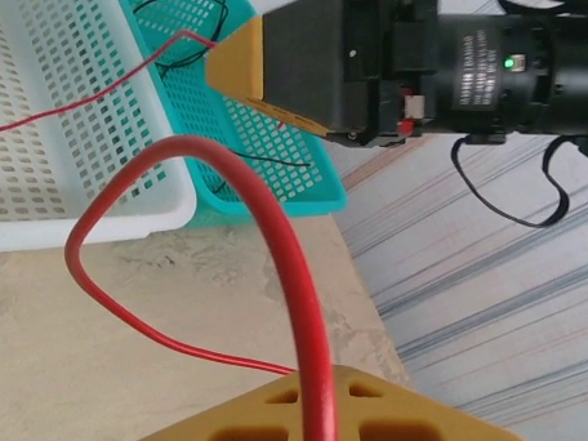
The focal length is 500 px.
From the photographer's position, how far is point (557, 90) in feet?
0.691

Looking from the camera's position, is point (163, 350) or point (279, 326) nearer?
point (163, 350)

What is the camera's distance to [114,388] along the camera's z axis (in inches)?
15.61

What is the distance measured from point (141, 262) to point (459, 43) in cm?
36.0

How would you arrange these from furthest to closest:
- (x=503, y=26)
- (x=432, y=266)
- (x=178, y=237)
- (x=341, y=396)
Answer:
(x=432, y=266) → (x=178, y=237) → (x=503, y=26) → (x=341, y=396)

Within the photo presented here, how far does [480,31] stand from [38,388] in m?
0.354

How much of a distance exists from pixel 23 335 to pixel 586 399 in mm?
696

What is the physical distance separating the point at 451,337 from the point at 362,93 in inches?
25.89

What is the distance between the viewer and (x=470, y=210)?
0.765 metres

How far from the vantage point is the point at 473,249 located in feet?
2.504

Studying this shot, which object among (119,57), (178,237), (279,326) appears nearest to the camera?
(119,57)

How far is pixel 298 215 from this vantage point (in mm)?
530

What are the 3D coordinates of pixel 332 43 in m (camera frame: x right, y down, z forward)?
(0.016, -0.073, 0.204)

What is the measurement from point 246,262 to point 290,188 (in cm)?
12.0

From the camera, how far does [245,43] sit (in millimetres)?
211

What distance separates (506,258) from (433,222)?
0.122 meters

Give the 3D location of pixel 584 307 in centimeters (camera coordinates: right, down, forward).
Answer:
(40.4, 12.1, 68.1)

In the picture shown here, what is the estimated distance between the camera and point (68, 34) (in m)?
0.463

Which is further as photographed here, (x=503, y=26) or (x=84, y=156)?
(x=84, y=156)

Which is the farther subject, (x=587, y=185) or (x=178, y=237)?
(x=587, y=185)

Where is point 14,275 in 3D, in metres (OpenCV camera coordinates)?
(-0.207, 0.040, 0.380)

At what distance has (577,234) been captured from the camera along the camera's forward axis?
685 mm

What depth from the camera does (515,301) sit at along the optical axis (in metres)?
0.731
